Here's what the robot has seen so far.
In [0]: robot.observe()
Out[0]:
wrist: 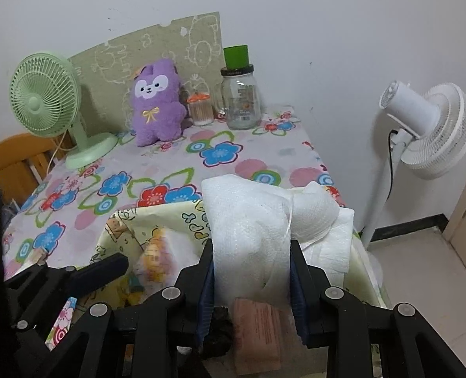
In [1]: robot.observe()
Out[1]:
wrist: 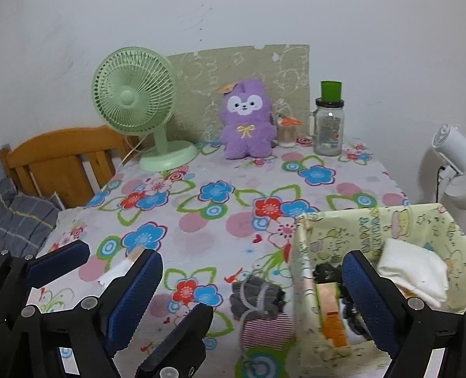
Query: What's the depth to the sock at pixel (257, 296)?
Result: approximately 23.9 cm
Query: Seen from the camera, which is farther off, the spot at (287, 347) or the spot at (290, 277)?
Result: the spot at (290, 277)
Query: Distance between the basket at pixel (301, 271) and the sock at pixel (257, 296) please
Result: approximately 7.2 cm
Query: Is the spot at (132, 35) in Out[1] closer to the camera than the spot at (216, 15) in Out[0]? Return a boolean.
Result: false
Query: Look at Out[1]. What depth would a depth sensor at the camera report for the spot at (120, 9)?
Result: approximately 54.2 cm
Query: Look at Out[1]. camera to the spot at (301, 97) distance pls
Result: approximately 64.6 cm
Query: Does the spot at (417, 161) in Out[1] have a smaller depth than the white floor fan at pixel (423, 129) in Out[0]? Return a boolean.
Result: false
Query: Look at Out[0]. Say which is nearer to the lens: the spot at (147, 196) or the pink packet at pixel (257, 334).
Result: the pink packet at pixel (257, 334)
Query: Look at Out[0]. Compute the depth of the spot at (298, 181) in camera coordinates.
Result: approximately 36.1 cm
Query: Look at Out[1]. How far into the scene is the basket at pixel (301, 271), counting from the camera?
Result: approximately 19.2 cm
